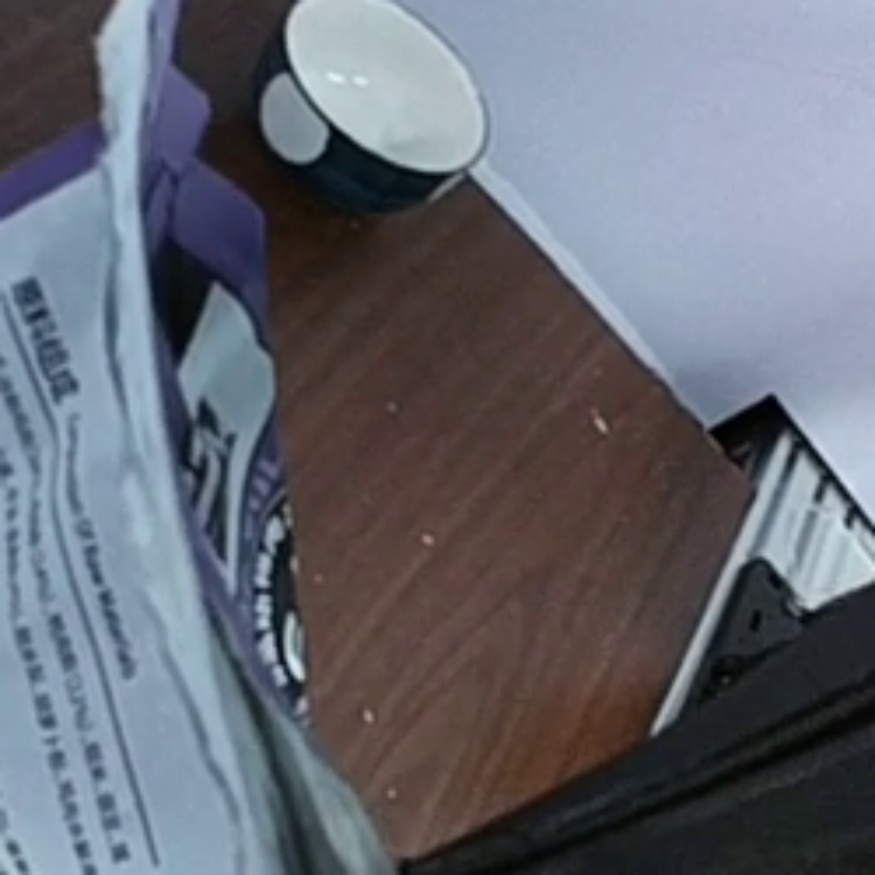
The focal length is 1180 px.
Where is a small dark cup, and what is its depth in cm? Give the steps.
Pixel: (369, 99)
Endpoints: (284, 22), (445, 183)
Apparent size = sqrt((445 - 284)^2 + (183 - 22)^2) = 228 px
Actual size ≈ 10.3 cm
Depth = focal length * actual size / apparent size = 1180 * 10.3 / 228 = 53.3 cm
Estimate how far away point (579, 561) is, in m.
0.56
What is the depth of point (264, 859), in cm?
8.9
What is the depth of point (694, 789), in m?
0.09
